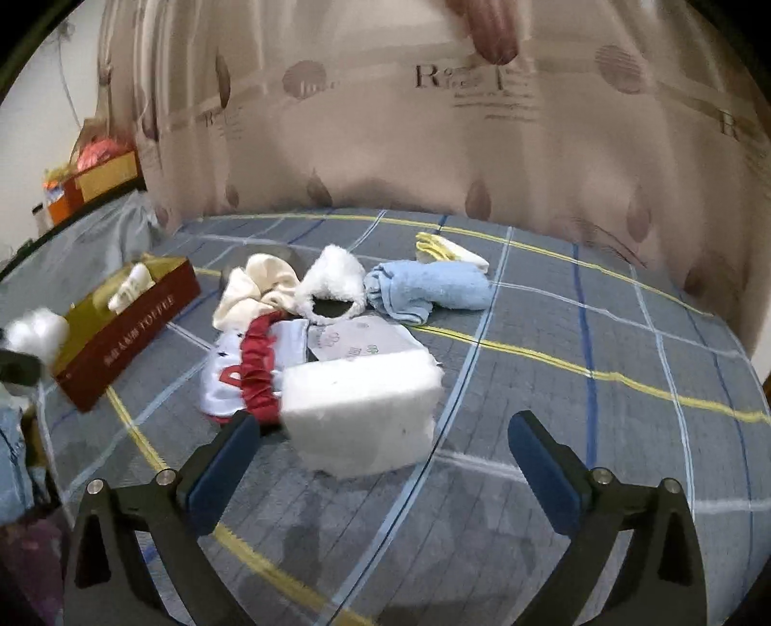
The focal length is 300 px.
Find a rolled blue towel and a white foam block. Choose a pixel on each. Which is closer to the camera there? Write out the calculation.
Rolled blue towel: at (429, 289), depth ~ 24.9 cm
White foam block: at (362, 414), depth ~ 11.6 cm
Depths: 11.6 < 24.9
Answer: white foam block
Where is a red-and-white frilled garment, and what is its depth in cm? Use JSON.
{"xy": [251, 371], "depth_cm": 17.1}
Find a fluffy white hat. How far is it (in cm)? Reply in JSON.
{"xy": [335, 284], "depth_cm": 25.5}
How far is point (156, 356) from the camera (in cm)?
23.9
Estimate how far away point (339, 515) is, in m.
0.13
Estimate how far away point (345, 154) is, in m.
0.44
